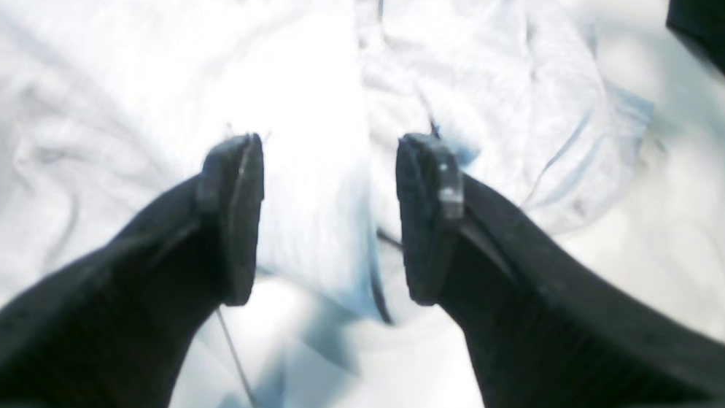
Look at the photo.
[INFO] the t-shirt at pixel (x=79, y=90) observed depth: 179 mm
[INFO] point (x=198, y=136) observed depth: 197 mm
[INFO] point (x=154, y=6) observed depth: 206 mm
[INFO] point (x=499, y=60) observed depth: 273 mm
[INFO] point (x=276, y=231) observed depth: 208 mm
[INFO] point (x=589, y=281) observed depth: 65 mm
